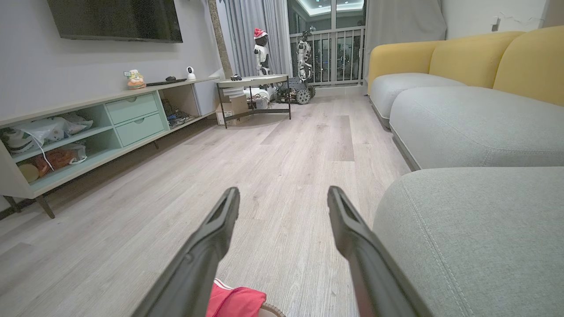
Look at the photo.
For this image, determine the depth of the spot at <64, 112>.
118.0 cm

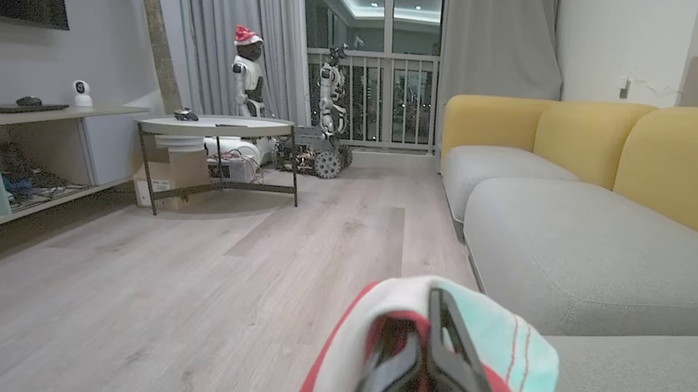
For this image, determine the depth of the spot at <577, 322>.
65.6 cm

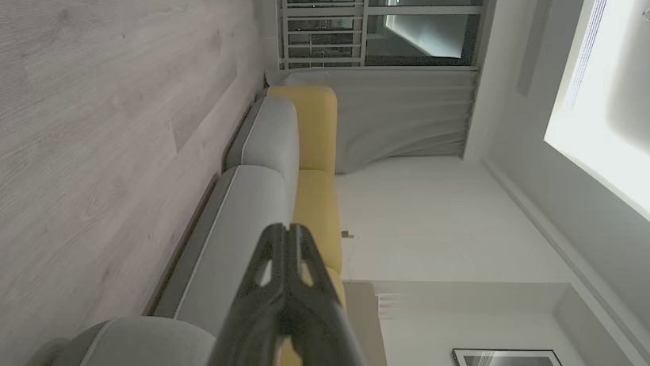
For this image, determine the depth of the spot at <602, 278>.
276.3 cm

